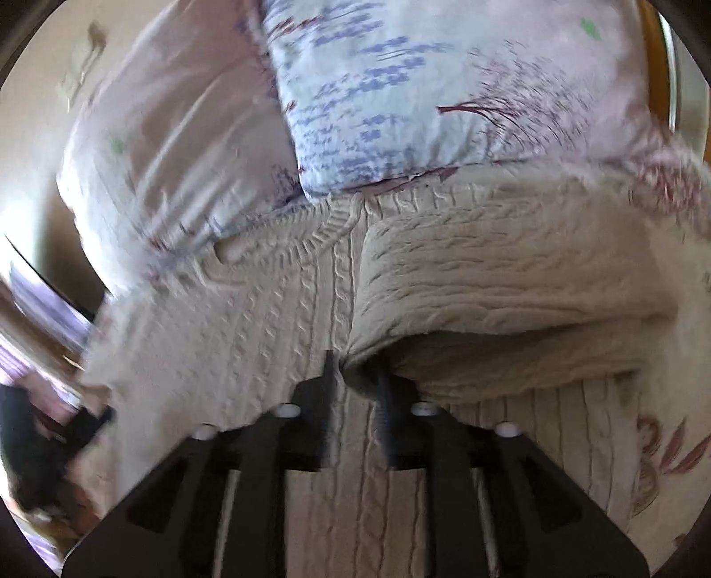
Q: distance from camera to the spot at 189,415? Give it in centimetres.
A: The distance from the camera to the spot at 189,415 is 18 cm.
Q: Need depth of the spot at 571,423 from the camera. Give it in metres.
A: In this image, the depth of the spot at 571,423 is roughly 0.09 m.
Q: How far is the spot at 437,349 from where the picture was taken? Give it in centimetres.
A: The spot at 437,349 appears at a camera distance of 11 cm.
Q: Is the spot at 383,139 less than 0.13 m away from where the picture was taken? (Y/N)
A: N
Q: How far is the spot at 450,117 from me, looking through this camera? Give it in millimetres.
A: The spot at 450,117 sits 168 mm from the camera.
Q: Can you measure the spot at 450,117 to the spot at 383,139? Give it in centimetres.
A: The spot at 450,117 and the spot at 383,139 sit about 6 cm from each other.
